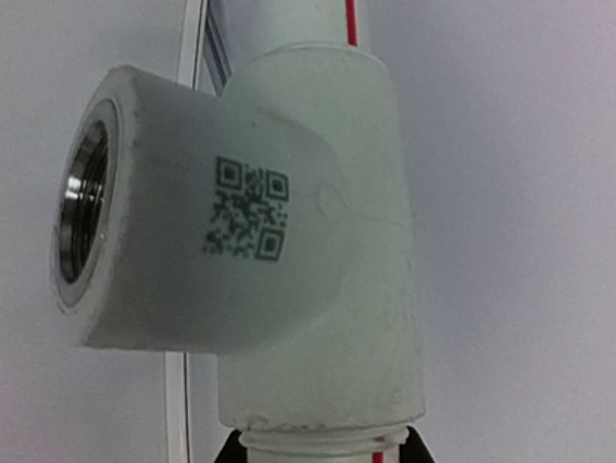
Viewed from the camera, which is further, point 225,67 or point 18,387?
point 225,67

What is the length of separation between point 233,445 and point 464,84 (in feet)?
1.446

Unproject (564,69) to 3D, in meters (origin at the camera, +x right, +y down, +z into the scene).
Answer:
(0.226, -0.139, 0.397)

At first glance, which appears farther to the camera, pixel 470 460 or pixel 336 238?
pixel 470 460

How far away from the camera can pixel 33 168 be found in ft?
1.353

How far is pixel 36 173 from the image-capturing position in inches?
16.30

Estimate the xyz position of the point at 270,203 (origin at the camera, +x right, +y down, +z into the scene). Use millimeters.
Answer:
(-5, -3, 63)

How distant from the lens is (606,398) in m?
0.376

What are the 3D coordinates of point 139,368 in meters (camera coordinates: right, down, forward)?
(-0.157, 0.129, 0.455)

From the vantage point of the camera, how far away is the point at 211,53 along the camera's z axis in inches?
23.60

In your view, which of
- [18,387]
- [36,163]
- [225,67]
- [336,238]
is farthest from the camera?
[225,67]

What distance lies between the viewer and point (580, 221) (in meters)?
0.407

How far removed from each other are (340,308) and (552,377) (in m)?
0.411

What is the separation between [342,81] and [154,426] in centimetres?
45.0

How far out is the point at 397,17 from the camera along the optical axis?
0.482 metres

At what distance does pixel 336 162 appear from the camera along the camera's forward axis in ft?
0.255

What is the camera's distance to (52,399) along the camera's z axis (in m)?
0.387

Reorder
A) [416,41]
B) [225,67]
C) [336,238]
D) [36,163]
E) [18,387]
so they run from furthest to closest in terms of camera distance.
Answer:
[225,67] → [416,41] → [36,163] → [18,387] → [336,238]

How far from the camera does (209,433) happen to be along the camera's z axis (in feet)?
1.610

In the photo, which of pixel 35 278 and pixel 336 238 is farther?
pixel 35 278

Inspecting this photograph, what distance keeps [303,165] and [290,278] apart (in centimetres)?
1.6

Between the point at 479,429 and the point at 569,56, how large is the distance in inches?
14.01

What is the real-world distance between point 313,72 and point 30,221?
403mm
